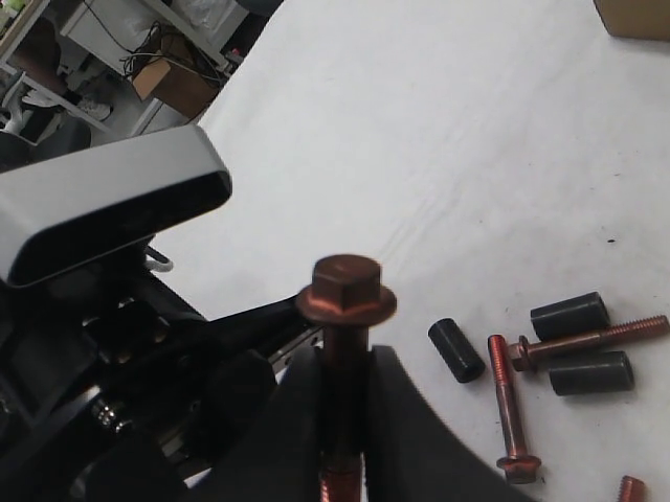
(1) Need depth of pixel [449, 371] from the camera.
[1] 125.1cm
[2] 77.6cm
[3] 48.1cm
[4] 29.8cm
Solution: 4
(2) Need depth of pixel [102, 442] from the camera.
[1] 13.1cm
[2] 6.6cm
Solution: 1
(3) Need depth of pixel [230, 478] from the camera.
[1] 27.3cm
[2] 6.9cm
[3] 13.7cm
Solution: 2
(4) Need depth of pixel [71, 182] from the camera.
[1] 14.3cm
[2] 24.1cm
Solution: 1
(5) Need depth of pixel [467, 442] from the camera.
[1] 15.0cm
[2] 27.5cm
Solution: 2
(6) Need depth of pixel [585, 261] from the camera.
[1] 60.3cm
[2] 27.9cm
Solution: 2
